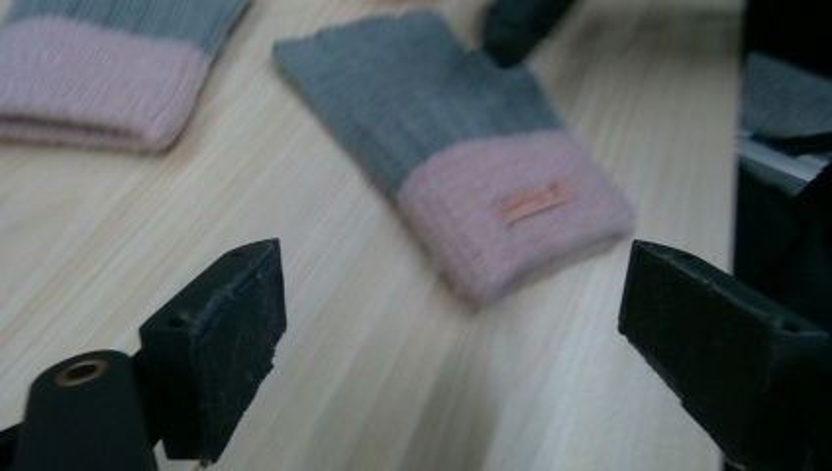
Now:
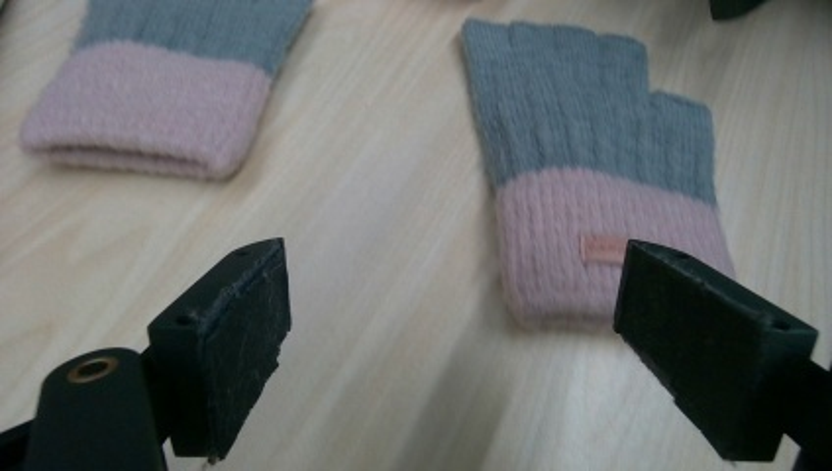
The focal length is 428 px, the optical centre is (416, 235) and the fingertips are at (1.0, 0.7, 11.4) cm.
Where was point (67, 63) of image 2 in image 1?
out of view
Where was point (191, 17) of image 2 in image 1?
out of view
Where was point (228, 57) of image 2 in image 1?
[166, 36]
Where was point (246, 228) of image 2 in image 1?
[182, 198]
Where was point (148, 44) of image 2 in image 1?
[81, 21]
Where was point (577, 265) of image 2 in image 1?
[504, 232]
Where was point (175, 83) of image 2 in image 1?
[109, 58]
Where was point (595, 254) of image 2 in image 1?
[512, 215]
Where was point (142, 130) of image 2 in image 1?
[72, 100]
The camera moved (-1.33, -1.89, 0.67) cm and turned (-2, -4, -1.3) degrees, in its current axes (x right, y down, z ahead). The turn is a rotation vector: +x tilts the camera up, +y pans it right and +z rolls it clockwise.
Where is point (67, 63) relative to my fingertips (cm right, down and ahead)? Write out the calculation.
In image 1: out of view, so can't triangulate
Depth ≈ 16.8 cm
Right of the camera ≈ -13.9 cm
Down from the camera ≈ -6.8 cm
Offset = (right, down, depth) - fingertips = (-13.9, -6.8, 16.8) - (1.0, 0.7, 11.4) = (-14.9, -7.5, 5.4) cm
If I closed now, would that point be between the fingertips? no
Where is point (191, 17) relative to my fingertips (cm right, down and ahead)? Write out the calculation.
In image 1: out of view, so can't triangulate
Depth ≈ 19.3 cm
Right of the camera ≈ -10.3 cm
Down from the camera ≈ -10.0 cm
Offset = (right, down, depth) - fingertips = (-10.3, -10.0, 19.3) - (1.0, 0.7, 11.4) = (-11.3, -10.7, 7.9) cm
If I closed now, would that point be between the fingertips? no
